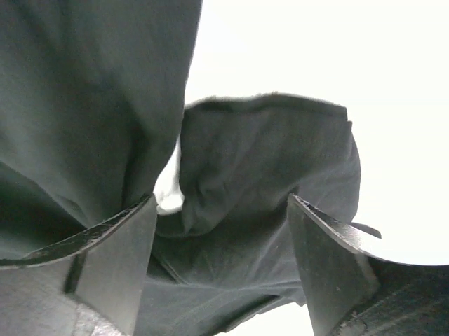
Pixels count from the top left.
<question>Tell me whether the black cloth at column 266, row 160 is left or right of the end effector.</question>
<answer>right</answer>
<question>Camera distance of the black cloth at column 266, row 160? Round it.</question>
<answer>0.17 m</answer>
